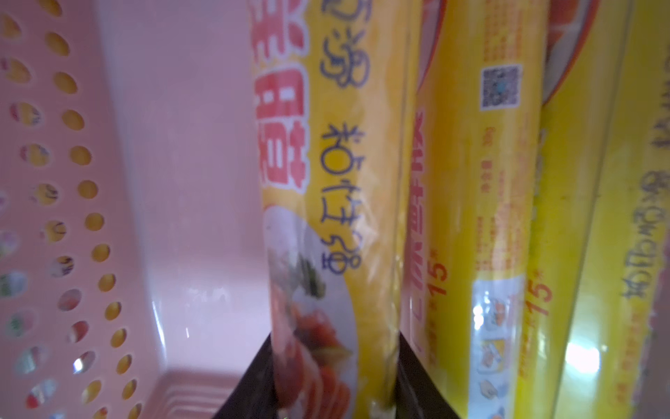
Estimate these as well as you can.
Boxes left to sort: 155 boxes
What's the remaining forward stroke to the point located at (482, 217)?

Around 0.5 centimetres

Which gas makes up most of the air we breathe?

Nitrogen

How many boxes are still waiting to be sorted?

There are 155 boxes left to sort.

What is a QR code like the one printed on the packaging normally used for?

Scanning to open a link or information

Do we move right or left to line up with the point located at (482, 217)?

Right

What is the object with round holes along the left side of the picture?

It is the perforated side of a pink plastic basket.

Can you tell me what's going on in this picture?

A dark gripper is holding a yellow box with Chinese writing over a pink basket, with more yellow boxes standing to the right.

